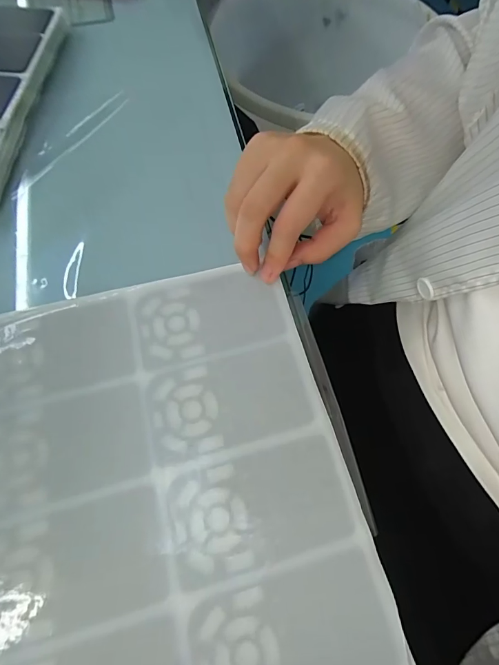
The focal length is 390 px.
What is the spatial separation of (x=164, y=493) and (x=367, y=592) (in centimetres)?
11.9

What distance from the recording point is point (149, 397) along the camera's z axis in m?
0.246

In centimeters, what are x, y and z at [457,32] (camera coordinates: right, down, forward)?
(17.2, -24.8, 29.7)

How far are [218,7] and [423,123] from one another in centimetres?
73.1

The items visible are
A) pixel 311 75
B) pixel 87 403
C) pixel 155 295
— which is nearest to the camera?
pixel 87 403

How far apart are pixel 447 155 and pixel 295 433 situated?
25.1 centimetres

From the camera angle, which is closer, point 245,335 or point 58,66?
point 245,335

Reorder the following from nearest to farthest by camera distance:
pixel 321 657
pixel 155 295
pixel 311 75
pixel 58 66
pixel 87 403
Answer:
pixel 321 657 < pixel 87 403 < pixel 155 295 < pixel 58 66 < pixel 311 75

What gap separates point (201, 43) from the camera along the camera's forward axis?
470 millimetres

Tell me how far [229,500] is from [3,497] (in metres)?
0.123

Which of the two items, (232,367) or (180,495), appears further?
(232,367)

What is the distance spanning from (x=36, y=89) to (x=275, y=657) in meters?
0.461

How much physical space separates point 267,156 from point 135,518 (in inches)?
8.82

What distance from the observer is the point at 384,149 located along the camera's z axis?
274 mm

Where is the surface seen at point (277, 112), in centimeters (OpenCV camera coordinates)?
(5.1, -39.0, 65.9)

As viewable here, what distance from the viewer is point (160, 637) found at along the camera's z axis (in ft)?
0.660

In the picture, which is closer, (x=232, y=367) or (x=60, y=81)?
(x=232, y=367)

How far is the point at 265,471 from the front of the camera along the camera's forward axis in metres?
0.229

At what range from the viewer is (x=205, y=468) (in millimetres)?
230

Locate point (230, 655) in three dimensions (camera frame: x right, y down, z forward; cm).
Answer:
(-0.8, 15.5, 19.8)

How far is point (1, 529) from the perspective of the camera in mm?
219

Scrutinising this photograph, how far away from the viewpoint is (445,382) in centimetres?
30.3

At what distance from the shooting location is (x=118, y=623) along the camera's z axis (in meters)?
0.204
